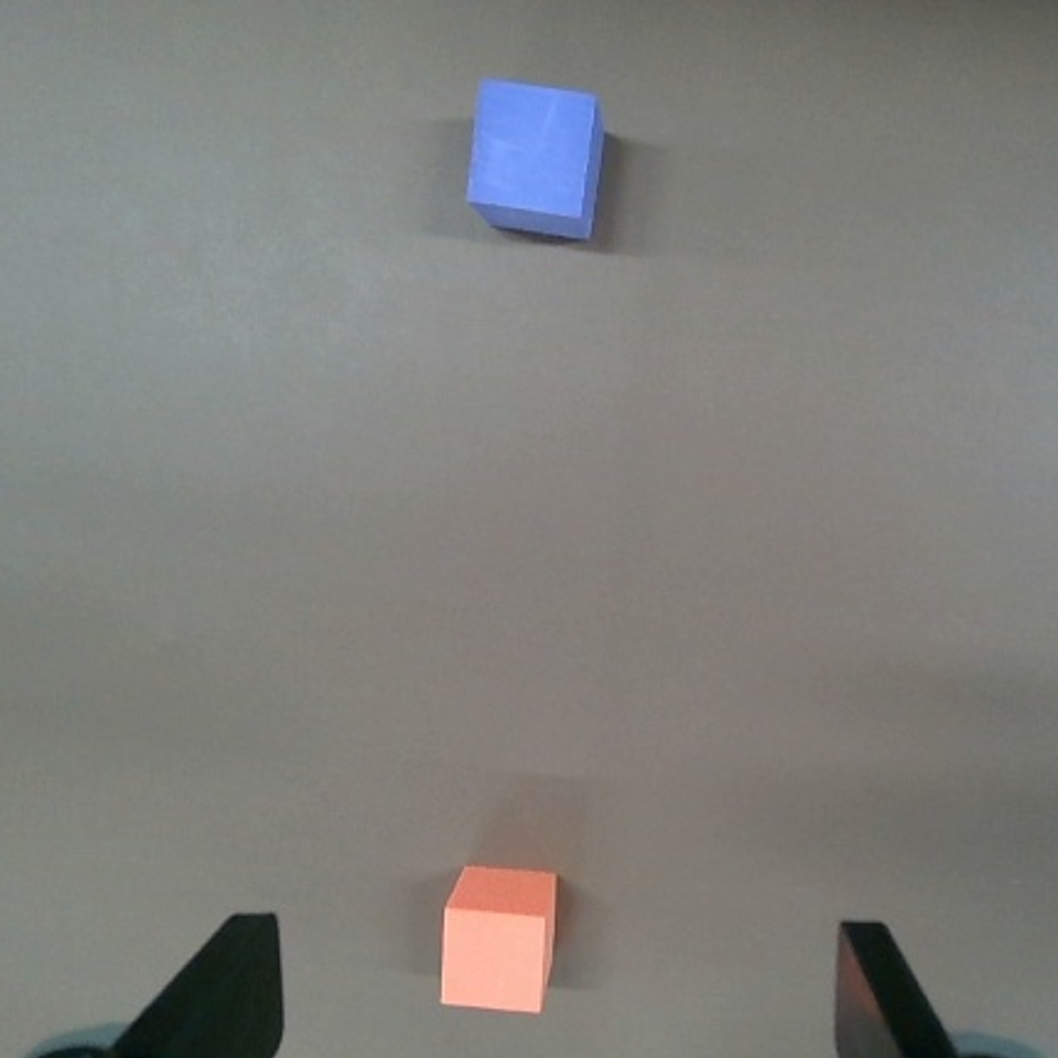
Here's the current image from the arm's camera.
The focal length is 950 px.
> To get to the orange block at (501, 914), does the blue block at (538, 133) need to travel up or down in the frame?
Down.
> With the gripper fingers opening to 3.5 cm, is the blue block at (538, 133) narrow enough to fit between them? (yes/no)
No.
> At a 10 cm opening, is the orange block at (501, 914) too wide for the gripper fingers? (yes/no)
No.
